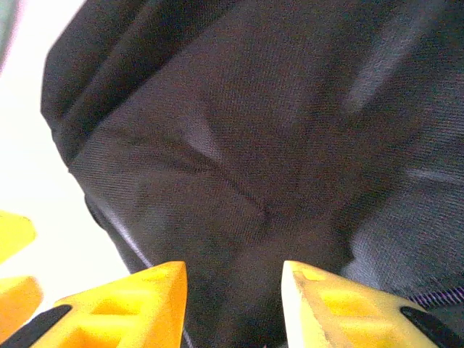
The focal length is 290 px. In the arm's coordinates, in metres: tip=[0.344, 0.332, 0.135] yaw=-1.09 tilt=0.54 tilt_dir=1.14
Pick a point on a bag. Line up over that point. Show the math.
Bag: pixel (237, 138)
Where the gripper would land: (268, 238)
Gap right in the image ≈ -0.011 m
Gap up in the image ≈ 0.048 m
Image right, in the arm's axes = (cos(yaw), sin(yaw)) = (cos(-1.09), sin(-1.09)) = (0.462, -0.887)
Image up, in the arm's axes = (-sin(yaw), cos(yaw)) = (0.887, 0.462)
Move = gap right * image right + gap up * image up = -0.011 * (0.462, -0.887) + 0.048 * (0.887, 0.462) = (0.037, 0.032) m
New position = tip + move = (0.344, 0.332) + (0.037, 0.032) = (0.381, 0.364) m
Length of the move = sqrt(0.037^2 + 0.032^2) = 0.049 m
Lined up before moving (within 0.02 m)? 0.049 >= 0.02, so no
